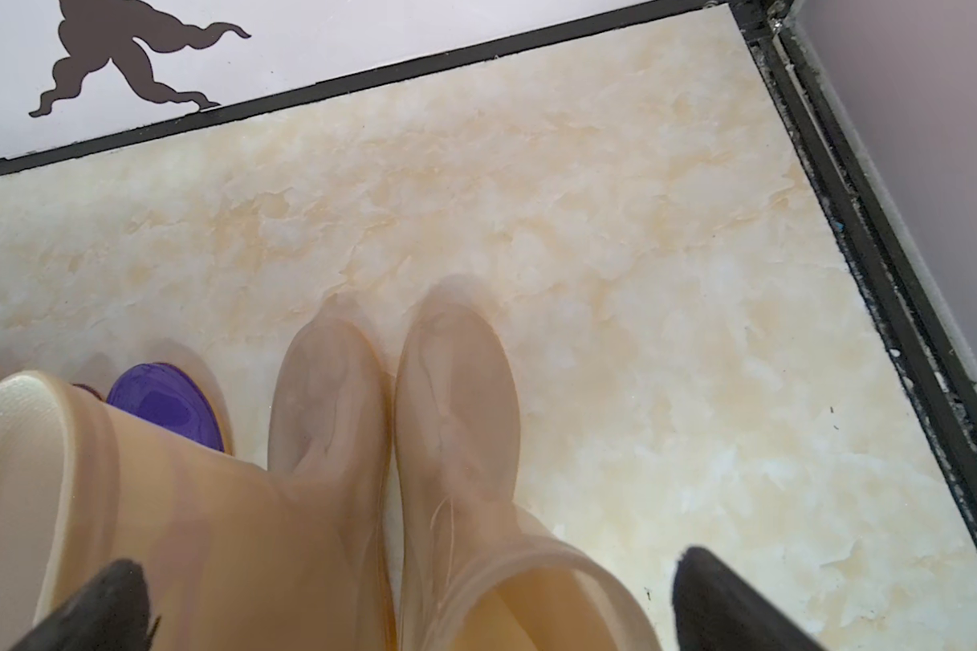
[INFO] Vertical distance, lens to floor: 401 millimetres
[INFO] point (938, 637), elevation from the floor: 0 millimetres
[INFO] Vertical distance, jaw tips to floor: 295 millimetres
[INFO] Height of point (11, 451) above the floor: 261 millimetres
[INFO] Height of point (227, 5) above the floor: 75 millimetres
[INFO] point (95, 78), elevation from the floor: 43 millimetres
